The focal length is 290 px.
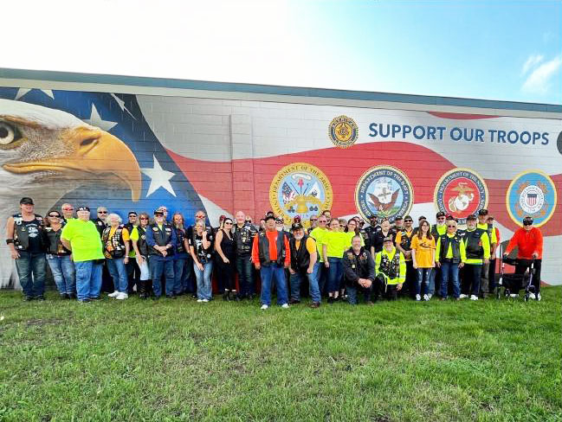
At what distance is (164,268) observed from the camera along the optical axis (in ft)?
20.2

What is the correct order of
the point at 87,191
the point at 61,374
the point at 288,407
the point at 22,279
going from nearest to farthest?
1. the point at 288,407
2. the point at 61,374
3. the point at 22,279
4. the point at 87,191

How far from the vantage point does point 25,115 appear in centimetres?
674

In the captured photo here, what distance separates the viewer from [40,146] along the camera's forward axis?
6801mm

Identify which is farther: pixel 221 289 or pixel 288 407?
pixel 221 289

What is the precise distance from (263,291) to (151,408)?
3.05 metres

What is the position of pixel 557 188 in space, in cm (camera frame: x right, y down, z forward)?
(827, -66, 880)

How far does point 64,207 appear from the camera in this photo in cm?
598

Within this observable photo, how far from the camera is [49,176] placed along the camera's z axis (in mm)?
6785

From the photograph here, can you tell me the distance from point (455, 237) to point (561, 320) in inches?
82.1

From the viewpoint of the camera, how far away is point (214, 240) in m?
6.05

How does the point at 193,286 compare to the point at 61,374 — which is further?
the point at 193,286

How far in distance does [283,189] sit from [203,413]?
5.70 meters

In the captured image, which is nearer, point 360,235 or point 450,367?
point 450,367

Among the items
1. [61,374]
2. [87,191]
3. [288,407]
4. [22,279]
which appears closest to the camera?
[288,407]

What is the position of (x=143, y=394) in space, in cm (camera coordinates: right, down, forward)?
(-127, 170, 271)

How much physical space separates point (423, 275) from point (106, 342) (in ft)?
19.0

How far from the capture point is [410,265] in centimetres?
638

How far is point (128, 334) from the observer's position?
4.02 metres

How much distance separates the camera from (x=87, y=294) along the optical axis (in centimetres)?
577

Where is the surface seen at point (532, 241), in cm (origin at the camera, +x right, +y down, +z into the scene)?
(545, 67, 638)

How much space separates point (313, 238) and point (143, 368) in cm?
359

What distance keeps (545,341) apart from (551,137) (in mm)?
7742
